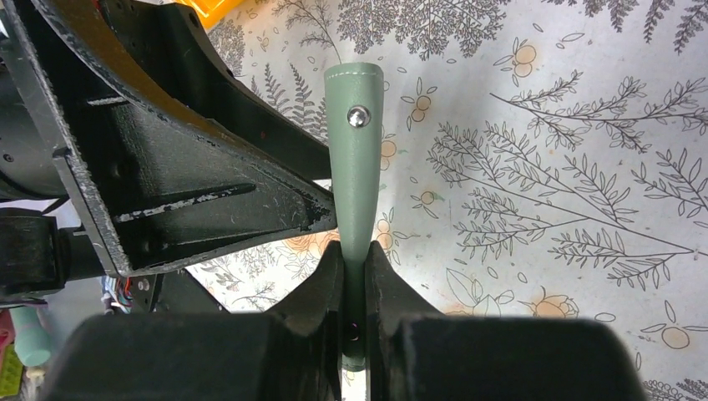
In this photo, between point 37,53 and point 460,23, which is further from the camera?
point 460,23

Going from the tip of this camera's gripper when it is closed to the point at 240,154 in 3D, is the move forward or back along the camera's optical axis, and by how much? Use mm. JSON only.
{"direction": "back", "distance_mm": 19}

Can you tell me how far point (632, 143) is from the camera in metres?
0.164

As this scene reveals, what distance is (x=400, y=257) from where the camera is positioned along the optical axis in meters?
0.234

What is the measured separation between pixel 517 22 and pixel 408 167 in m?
0.098

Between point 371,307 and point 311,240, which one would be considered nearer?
point 371,307

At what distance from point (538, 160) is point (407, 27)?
0.118 meters

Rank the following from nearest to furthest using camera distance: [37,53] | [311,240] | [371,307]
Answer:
[371,307] < [37,53] < [311,240]

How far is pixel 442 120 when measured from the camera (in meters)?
0.216

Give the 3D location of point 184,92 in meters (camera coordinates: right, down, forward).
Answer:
(-0.089, -0.058, 0.186)

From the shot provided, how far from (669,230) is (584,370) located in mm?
174

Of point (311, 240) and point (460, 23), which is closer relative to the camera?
point (460, 23)

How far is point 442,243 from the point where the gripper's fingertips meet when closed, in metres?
0.086

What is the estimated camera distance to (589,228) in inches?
6.85

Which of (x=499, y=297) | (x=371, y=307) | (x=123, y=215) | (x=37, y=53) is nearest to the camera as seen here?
(x=371, y=307)

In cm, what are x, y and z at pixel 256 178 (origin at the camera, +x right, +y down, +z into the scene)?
(-3.8, -1.0, 13.5)

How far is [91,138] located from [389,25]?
0.188 m

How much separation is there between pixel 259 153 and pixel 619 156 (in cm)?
16.2

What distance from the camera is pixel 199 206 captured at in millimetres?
139

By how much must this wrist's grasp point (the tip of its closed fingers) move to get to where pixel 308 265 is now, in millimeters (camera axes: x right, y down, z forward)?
(-37, 29, 131)

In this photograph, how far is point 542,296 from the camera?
186 millimetres

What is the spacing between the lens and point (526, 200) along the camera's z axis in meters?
0.190

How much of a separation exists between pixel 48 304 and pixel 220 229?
2.454ft

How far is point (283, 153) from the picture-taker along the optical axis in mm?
199

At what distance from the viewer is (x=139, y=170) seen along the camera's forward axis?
0.132 meters

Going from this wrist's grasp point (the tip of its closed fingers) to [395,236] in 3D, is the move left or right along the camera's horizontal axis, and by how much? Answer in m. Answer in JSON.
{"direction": "right", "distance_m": 0.025}

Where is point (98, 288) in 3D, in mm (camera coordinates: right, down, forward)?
(-379, 123, 523)
